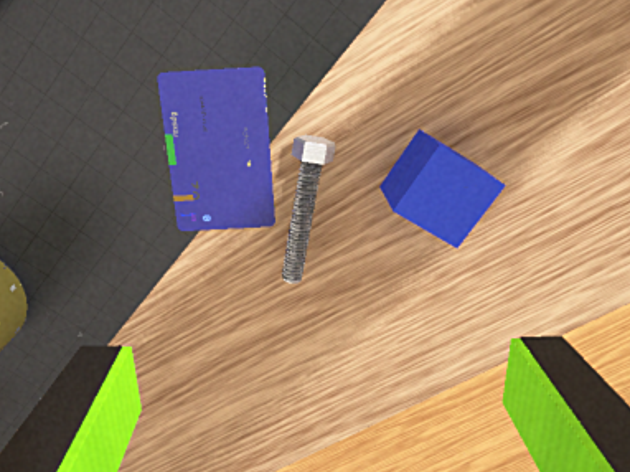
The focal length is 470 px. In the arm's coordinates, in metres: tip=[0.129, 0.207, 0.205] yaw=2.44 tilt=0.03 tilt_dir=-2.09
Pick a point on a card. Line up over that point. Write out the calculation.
Card: pixel (218, 147)
Going straight down, the gripper lands at: (305, 163)
Gap right in the image ≈ -0.046 m
Gap up in the image ≈ 0.006 m
Image right, in the arm's axes = (cos(yaw), sin(yaw)) = (cos(2.44), sin(2.44)) = (-0.764, 0.645)
Image up, in the arm's axes = (-sin(yaw), cos(yaw)) = (-0.645, -0.764)
Move = gap right × image right + gap up × image up = -0.046 × (-0.764, 0.645) + 0.006 × (-0.645, -0.764) = (0.031, -0.034) m
Target = tip + move = (0.129, 0.207) + (0.031, -0.034) = (0.160, 0.173) m
Length of the move = √(0.031² + (-0.034)²) = 0.046 m
Lined up before the move (within 0.02 m)? 0.046 ≥ 0.02, so no
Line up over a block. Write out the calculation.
Block: pixel (439, 188)
Going straight down, the gripper lands at: (305, 163)
Gap right in the image ≈ 0.060 m
Gap up in the image ≈ -0.008 m
Image right, in the arm's axes = (cos(yaw), sin(yaw)) = (cos(2.44), sin(2.44)) = (-0.764, 0.645)
Image up, in the arm's axes = (-sin(yaw), cos(yaw)) = (-0.645, -0.764)
Move = gap right × image right + gap up × image up = 0.060 × (-0.764, 0.645) + (-0.008) × (-0.645, -0.764) = (-0.041, 0.045) m
Target = tip + move = (0.129, 0.207) + (-0.041, 0.045) = (0.088, 0.252) m
Length of the move = √((-0.041)² + 0.045²) = 0.061 m
Lined up before the move (within 0.02 m)? 0.061 ≥ 0.02, so no
